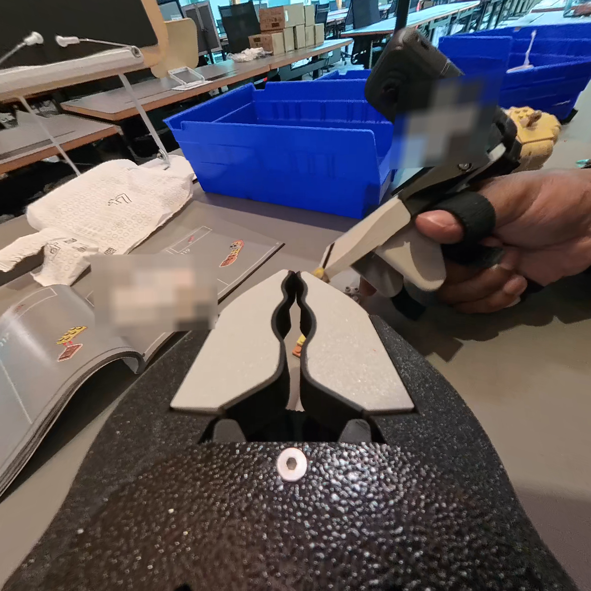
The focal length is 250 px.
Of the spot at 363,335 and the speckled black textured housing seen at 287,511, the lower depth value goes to the speckled black textured housing seen at 287,511.
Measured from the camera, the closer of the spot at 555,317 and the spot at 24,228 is the spot at 555,317.
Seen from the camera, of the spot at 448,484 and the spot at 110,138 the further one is the spot at 110,138.
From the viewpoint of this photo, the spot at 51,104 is 280 centimetres away.
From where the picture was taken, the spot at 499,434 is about 15 centimetres away.
